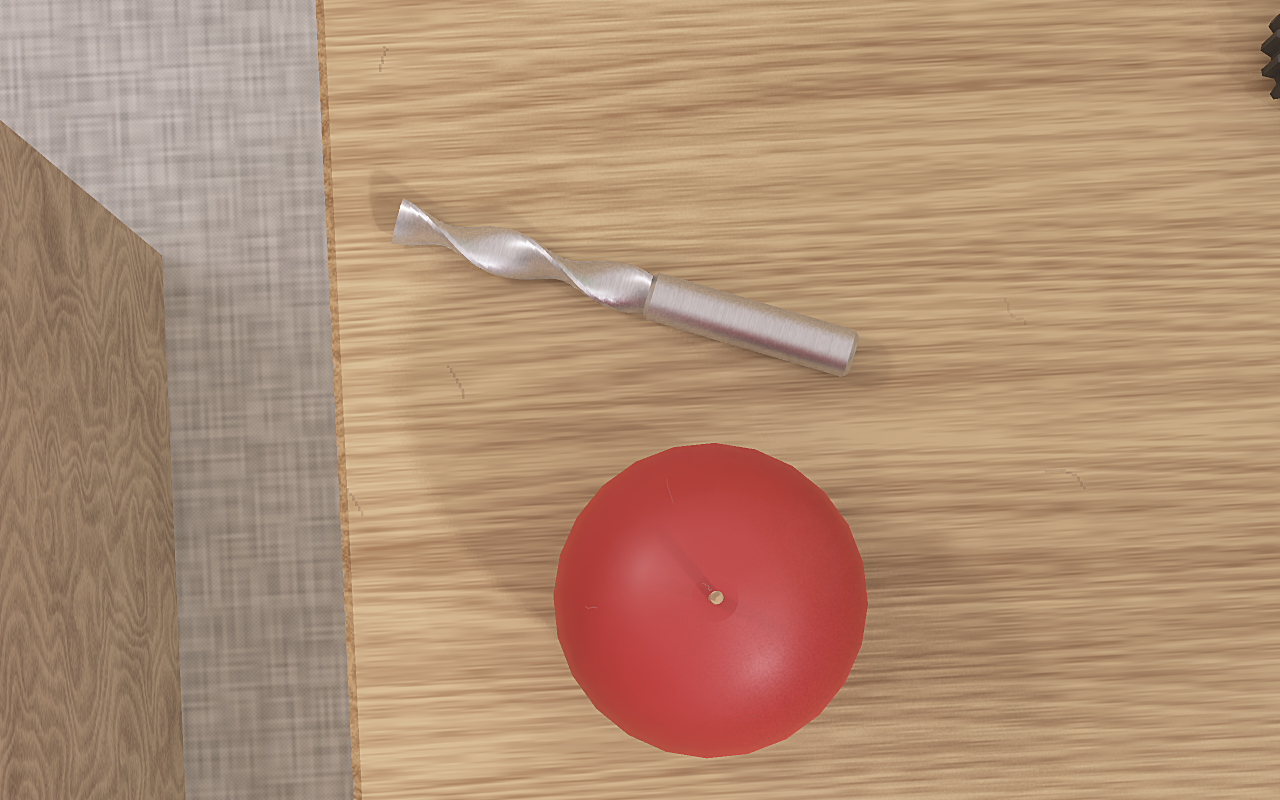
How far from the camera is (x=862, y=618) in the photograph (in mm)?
571

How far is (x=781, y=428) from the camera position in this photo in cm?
61.1

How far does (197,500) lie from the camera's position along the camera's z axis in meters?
1.54

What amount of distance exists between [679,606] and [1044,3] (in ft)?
0.54

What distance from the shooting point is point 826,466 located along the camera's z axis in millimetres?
611

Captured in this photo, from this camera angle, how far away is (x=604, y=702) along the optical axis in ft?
1.85

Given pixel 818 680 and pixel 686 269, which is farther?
pixel 686 269

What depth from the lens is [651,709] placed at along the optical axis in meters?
0.56

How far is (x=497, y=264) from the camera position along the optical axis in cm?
60.7

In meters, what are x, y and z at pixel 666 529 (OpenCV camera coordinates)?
(0.005, 0.025, 0.554)

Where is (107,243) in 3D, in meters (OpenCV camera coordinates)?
(-0.258, -0.076, 1.382)

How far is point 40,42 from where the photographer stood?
156.3 cm

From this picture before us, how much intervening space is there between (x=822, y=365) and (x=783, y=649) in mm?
77

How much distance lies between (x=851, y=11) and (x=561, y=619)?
15.1 cm

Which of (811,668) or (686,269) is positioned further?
(686,269)

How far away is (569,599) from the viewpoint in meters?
0.56

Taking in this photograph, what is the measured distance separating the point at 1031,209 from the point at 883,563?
83 mm

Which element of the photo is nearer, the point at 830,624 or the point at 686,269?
the point at 830,624

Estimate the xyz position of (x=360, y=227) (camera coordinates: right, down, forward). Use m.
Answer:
(-0.060, -0.037, 0.614)

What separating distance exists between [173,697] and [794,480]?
0.99 metres

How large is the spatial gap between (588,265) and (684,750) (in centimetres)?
10.8
